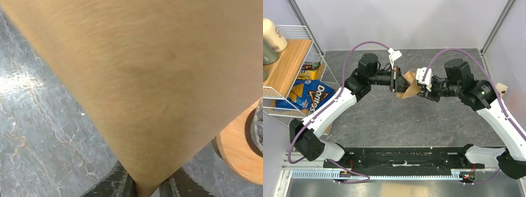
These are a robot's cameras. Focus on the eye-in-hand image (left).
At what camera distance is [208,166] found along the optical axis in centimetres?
48.6

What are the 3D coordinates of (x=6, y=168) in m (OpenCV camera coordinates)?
(-0.166, 0.094, 0.438)

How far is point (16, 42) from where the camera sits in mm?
472

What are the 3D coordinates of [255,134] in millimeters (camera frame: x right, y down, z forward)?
(135, 40, 341)

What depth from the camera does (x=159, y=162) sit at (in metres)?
0.106

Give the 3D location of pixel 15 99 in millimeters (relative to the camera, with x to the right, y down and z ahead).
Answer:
(-158, 2, 457)

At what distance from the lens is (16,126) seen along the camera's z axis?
17.74 inches

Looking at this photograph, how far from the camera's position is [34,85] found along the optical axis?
46.5cm

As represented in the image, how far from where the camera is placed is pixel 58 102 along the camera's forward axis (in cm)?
46.6

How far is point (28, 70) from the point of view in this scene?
468mm

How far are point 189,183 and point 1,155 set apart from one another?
0.396 metres

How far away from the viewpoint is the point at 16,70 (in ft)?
1.525

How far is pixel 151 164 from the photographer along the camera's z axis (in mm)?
106
